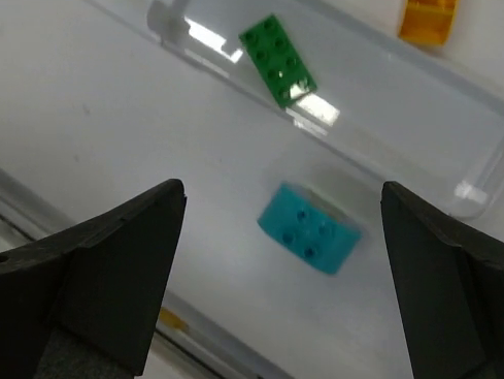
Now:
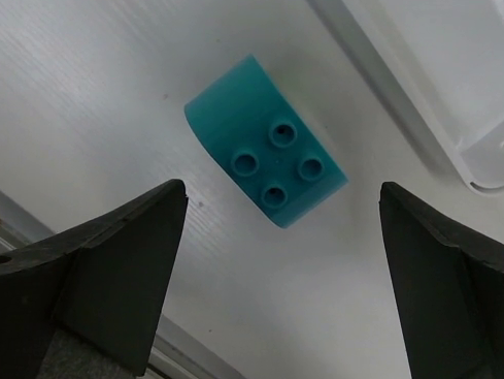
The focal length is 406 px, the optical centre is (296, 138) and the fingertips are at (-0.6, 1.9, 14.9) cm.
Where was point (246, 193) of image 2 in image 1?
[296, 255]
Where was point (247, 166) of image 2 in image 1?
[290, 239]
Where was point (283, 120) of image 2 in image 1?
[300, 208]
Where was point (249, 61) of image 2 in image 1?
[283, 184]
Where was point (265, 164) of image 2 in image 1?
[299, 236]
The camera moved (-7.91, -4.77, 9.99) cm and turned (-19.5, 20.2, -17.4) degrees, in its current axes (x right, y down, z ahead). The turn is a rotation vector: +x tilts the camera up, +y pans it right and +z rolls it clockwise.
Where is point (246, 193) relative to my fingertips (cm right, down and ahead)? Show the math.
Match in image 1: (296, 255)
Lens distortion: small
Corrected for the turn = (296, 255) rotated by (19.5, -20.2, 17.4) degrees = (134, 89)
Disparity in x = 134 − 246 = -112 px
Pixels from centre = 134 − 296 = -162 px
Depth = (focal length × move right − pixels from centre × move ahead) ÷ disparity = (406 × (-7.91) − (-162) × 9.99) ÷ (-112) = (-3211.46 − (-1618.38)) ÷ (-112) = -1593.08 ÷ (-112) = 14.2 cm
Right of the camera = (x − centre x) × depth ÷ focal length = (246 − 296) × 14.2 ÷ 406 = -1.7 cm
Down from the camera = (y − centre y) × depth ÷ focal length = (193 − 138) × 14.2 ÷ 406 = 1.9 cm
From the fingertips = (right, down, depth) − fingertips = (-1.7, 1.9, 14.2) − (-0.6, 1.9, 14.9) = (-1.1, 0.0, -0.7) cm
Would closing now pinch that exact spot? yes
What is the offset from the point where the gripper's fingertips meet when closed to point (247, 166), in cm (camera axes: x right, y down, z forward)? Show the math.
Match in image 1: (290, 239)
Lens distortion: small
Corrected for the turn = (290, 239) rotated by (19.5, -20.2, 17.4) degrees = (132, 72)
Disparity in x = 132 − 247 = -115 px
Pixels from centre = 132 − 296 = -164 px
Depth = (focal length × move right − pixels from centre × move ahead) ÷ disparity = (406 × (-7.91) − (-164) × 9.99) ÷ (-115) = (-3211.46 − (-1638.36)) ÷ (-115) = -1573.1 ÷ (-115) = 13.7 cm
Right of the camera = (x − centre x) × depth ÷ focal length = (247 − 296) × 13.7 ÷ 406 = -1.7 cm
Down from the camera = (y − centre y) × depth ÷ focal length = (166 − 138) × 13.7 ÷ 406 = 0.9 cm
From the fingertips = (right, down, depth) − fingertips = (-1.7, 0.9, 13.7) − (-0.6, 1.9, 14.9) = (-1.1, -1.0, -1.2) cm
Would closing now pinch that exact spot? maybe
